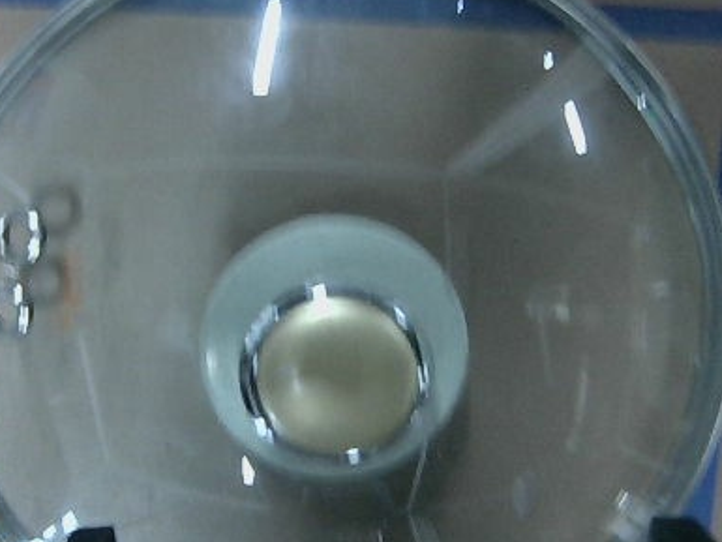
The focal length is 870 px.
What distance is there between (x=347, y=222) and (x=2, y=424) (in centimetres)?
12.1

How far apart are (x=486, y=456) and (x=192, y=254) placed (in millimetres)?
109

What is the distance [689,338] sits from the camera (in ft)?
0.886

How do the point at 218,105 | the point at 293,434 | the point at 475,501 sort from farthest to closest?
the point at 475,501
the point at 218,105
the point at 293,434

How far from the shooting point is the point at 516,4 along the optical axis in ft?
0.820

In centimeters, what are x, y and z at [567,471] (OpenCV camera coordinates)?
(6.3, 6.1, 27.3)

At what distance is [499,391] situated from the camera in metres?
0.268

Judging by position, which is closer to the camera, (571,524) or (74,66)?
(74,66)

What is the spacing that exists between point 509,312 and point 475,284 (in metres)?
0.013

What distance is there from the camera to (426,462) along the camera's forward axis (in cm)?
27.0

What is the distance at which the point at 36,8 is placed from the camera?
0.242m

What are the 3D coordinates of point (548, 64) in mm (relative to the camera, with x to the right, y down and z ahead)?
(55, -60, 254)

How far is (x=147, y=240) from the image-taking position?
0.254 meters

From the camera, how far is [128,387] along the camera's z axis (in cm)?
26.0

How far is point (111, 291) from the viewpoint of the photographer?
256 mm

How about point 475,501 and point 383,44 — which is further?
point 475,501

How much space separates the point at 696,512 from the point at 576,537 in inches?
1.49

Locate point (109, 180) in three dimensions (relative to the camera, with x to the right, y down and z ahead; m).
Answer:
(-0.074, -0.026, 0.251)

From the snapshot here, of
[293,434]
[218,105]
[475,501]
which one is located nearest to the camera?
[293,434]

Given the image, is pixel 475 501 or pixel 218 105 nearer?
pixel 218 105

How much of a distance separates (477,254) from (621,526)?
97 mm

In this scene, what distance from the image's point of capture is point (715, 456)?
0.276 meters

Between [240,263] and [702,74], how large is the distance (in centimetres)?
14.6
